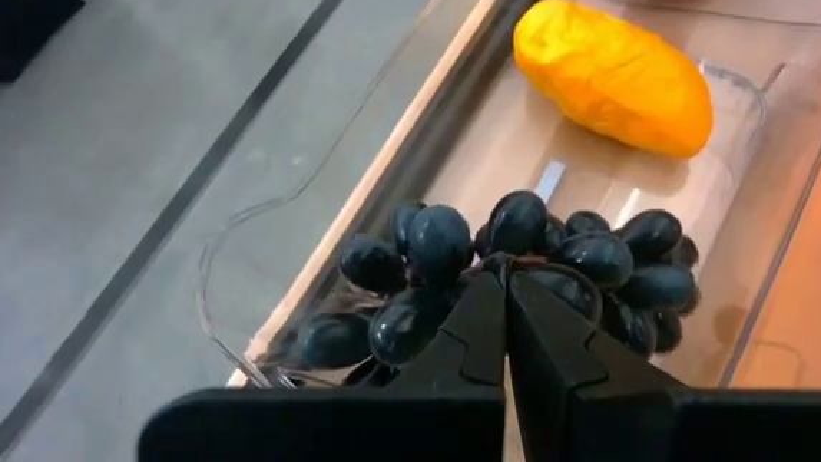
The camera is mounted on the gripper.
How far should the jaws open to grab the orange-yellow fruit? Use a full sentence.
The true width of the orange-yellow fruit is 5.3 cm.
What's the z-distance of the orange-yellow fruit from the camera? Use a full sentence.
The orange-yellow fruit sits 21.7 cm from the camera.
